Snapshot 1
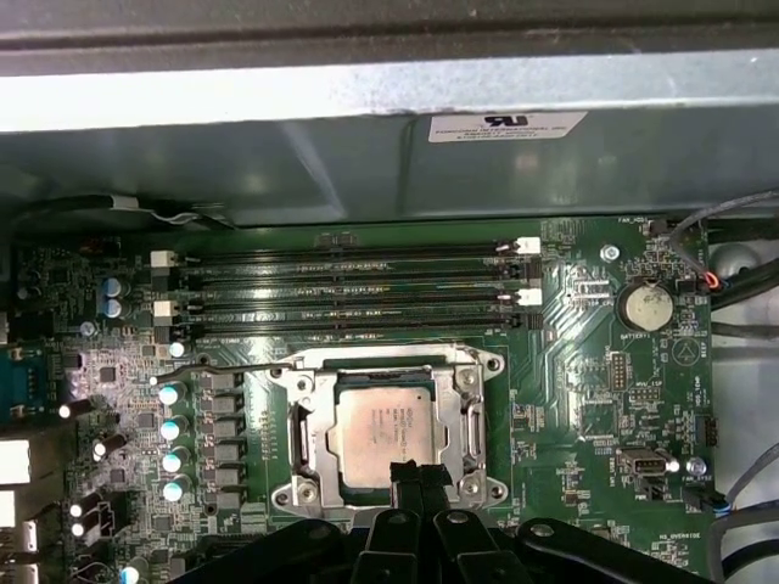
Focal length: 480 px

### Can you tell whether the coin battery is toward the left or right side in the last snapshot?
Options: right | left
right

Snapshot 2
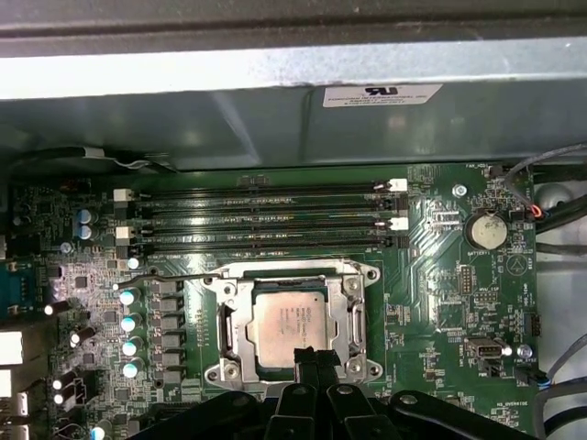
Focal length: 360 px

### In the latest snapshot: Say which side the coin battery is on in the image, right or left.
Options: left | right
right

